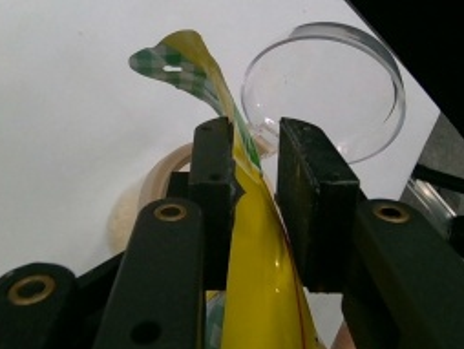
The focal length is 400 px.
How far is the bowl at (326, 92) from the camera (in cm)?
18.4
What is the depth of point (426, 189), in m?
1.397
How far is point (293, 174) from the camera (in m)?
0.091
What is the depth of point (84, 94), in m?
0.294
